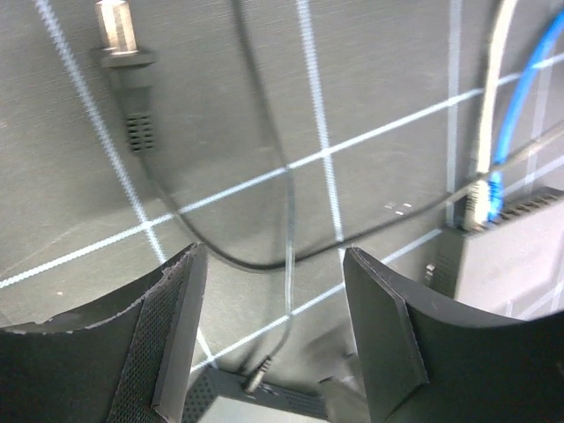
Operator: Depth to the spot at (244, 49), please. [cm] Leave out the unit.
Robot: 16.4
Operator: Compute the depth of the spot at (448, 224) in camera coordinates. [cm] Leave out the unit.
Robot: 28.7
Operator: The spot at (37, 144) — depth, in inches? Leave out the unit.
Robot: 5.5
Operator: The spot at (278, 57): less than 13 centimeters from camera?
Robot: no
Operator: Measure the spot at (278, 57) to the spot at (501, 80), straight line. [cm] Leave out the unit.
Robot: 18.6
